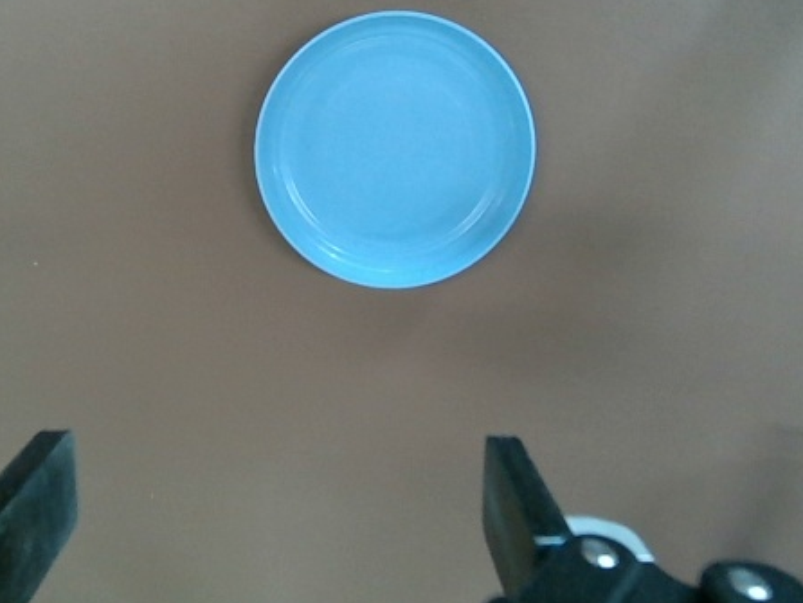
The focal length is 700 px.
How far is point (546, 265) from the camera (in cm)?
53.5
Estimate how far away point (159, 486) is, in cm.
58.2
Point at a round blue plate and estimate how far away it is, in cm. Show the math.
Pixel: (396, 132)
Edges: (256, 149), (533, 149)
Apparent size = 533 - 256 = 277 px
True size ≈ 19.8 cm
Depth = focal length * true size / apparent size = 700 * 19.8 / 277 = 50.0 cm
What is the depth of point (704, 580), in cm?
9.8
